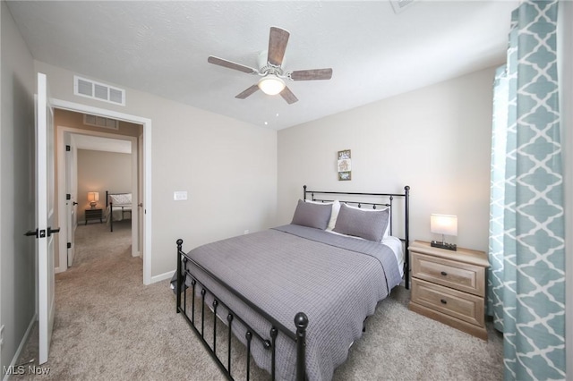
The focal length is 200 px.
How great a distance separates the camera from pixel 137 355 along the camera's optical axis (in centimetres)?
156

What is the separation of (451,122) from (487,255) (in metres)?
1.50

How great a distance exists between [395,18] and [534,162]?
1.32 m

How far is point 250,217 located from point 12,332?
289 centimetres

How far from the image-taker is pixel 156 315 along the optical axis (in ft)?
6.69

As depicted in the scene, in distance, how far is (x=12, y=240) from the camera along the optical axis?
56.8 inches

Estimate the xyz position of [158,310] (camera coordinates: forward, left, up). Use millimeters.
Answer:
(2111, 1370, -1294)

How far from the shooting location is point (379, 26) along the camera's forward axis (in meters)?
1.54

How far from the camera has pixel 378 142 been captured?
2.90 meters

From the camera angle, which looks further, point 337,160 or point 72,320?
point 337,160

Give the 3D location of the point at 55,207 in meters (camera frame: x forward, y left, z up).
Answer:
(2.95, 3.45, -0.26)

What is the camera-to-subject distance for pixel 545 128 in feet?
3.58

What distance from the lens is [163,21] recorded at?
4.94ft

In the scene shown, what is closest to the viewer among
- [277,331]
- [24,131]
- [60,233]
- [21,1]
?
[277,331]

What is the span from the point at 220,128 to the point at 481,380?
406cm

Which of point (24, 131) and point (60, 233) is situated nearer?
point (24, 131)

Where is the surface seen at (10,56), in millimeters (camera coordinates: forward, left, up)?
(1458, 2049, 993)

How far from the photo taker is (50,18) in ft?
4.89

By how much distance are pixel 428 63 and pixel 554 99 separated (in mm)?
1250

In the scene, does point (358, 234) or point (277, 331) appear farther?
point (358, 234)

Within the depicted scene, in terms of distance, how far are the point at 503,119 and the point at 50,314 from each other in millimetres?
4294

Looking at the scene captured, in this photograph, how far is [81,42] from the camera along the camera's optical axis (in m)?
1.73

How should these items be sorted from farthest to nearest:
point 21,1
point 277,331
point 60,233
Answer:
1. point 60,233
2. point 21,1
3. point 277,331
